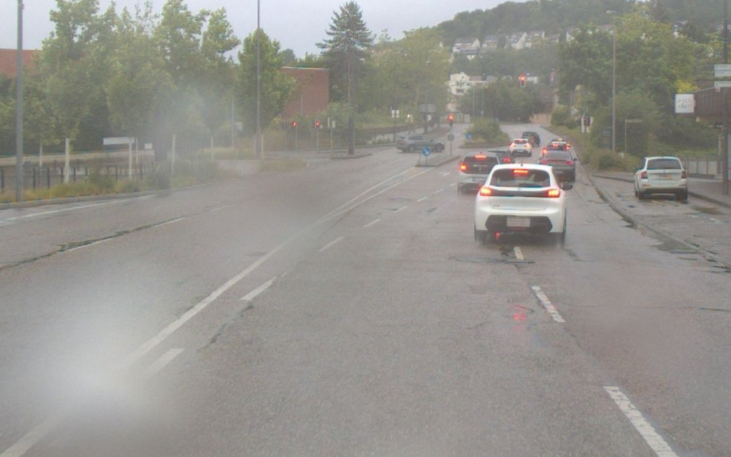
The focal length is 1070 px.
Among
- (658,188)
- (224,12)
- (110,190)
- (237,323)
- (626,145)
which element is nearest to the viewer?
(237,323)

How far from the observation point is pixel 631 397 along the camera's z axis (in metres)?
7.01

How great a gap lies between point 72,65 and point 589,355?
27608 millimetres

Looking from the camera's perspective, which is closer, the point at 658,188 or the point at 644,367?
the point at 644,367

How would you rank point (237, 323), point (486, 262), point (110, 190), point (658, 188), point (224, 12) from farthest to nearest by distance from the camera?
point (224, 12) → point (658, 188) → point (110, 190) → point (486, 262) → point (237, 323)

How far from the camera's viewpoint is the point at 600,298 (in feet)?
39.1

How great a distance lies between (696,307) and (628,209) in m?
19.5

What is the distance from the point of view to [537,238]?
20.3 metres

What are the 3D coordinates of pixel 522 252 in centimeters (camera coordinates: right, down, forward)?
(255, 37, 1744)

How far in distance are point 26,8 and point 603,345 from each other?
2479cm

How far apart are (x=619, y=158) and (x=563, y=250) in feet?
157

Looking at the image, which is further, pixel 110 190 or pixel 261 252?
pixel 110 190

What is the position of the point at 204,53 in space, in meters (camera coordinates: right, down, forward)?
(-6.64, -6.90, 44.34)

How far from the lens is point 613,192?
40655mm

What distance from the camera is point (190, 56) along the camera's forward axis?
43423mm

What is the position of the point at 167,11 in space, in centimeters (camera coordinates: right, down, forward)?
(-808, -847, 4393)

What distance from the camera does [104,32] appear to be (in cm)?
3417

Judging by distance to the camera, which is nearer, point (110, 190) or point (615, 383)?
point (615, 383)

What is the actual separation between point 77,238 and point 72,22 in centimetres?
1592

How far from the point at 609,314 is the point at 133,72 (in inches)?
1227

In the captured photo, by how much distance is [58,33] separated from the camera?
33.9m

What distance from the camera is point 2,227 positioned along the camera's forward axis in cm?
2107

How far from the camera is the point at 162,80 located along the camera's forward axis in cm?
3929
